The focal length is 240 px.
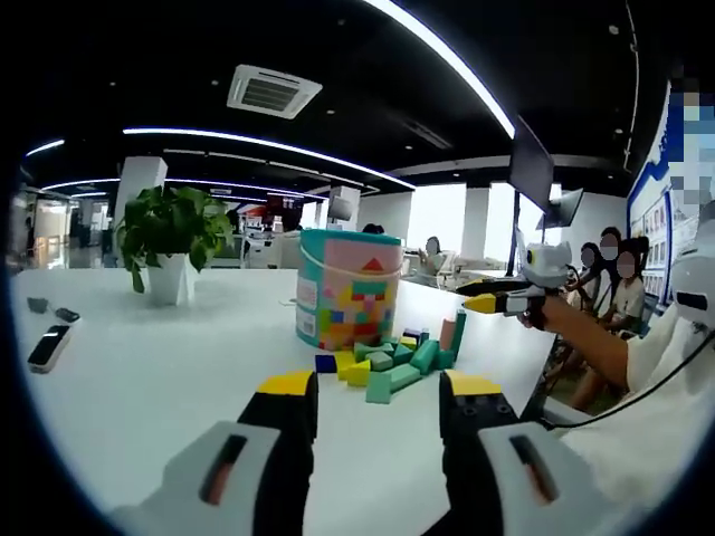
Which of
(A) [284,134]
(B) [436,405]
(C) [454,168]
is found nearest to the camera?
(B) [436,405]

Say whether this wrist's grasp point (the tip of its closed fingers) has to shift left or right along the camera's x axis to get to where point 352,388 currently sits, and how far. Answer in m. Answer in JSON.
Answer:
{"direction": "left", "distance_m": 0.025}

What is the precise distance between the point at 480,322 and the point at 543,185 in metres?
0.986

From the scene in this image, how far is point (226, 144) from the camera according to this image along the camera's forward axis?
368.3 cm

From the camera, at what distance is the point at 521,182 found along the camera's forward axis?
856mm

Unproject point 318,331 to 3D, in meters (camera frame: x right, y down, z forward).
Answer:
(-0.092, 0.101, 0.382)

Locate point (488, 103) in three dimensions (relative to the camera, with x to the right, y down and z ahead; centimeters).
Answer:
(119.3, -174.2, 176.3)

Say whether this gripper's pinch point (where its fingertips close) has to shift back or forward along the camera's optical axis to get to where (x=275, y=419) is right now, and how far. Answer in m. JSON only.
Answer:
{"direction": "back", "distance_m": 0.057}

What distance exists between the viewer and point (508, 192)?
4.273m

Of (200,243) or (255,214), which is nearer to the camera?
(200,243)

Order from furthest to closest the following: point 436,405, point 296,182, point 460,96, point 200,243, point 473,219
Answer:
point 296,182 > point 473,219 > point 460,96 > point 200,243 > point 436,405

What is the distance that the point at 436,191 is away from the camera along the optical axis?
5553mm

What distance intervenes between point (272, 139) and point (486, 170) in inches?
177.67

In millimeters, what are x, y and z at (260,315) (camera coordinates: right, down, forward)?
(-261, 102, 496)

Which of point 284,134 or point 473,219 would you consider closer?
point 284,134

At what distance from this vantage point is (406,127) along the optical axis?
333.1cm

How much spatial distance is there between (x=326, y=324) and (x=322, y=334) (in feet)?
0.070

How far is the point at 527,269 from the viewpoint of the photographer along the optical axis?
32.9 centimetres

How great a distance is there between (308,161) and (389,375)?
571.8cm

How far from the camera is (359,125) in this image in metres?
3.352

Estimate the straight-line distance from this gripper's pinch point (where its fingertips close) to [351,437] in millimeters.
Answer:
135

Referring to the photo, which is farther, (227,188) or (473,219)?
(227,188)

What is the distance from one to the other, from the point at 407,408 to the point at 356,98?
3.406m

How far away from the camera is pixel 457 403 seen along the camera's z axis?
80 millimetres

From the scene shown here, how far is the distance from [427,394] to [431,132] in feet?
13.265

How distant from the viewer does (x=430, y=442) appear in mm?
189

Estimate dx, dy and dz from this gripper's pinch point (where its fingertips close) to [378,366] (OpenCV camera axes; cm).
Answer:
(0.9, 8.0, 18.1)
